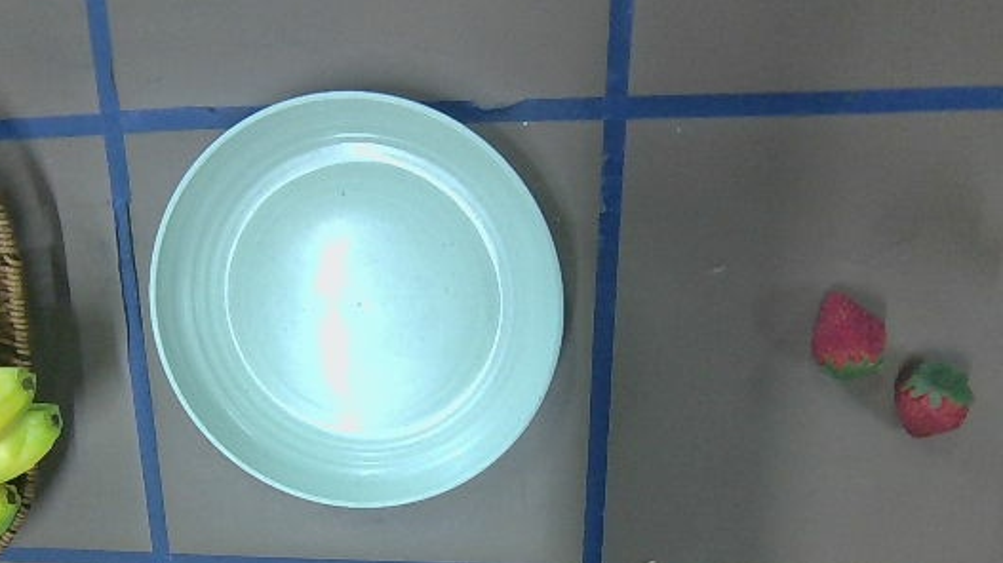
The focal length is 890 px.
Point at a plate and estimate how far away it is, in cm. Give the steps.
Location: (358, 286)
Endpoints: (356, 92), (356, 506)
Size in pixels = 506 − 92 = 414 px
True size ≈ 20.1 cm
Distance = focal length × true size ÷ size in pixels = 890 × 20.1 ÷ 414 = 43.2 cm
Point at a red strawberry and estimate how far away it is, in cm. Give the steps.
Location: (847, 333)
Endpoints: (836, 377), (860, 307)
Size in pixels = √((860 − 836)² + (377 − 307)²) = 74 px
True size ≈ 3.3 cm
Distance = focal length × true size ÷ size in pixels = 890 × 3.3 ÷ 74 = 39.7 cm
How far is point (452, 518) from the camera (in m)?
0.474
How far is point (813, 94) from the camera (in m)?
0.389
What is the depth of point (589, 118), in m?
0.403
